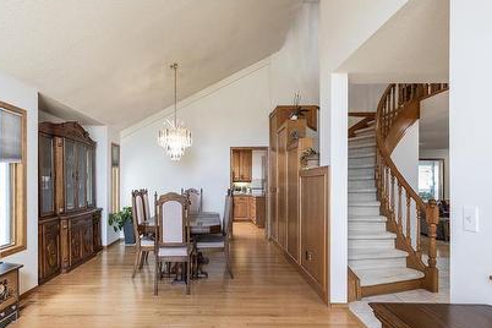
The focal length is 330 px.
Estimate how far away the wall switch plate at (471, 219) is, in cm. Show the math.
Edges: (471, 206), (471, 232)
True size ≈ 11.7 cm
Apparent size = 232 − 206 = 26 px
Distance = focal length × true size / apparent size = 330 × 11.7 / 26 = 148.5 cm
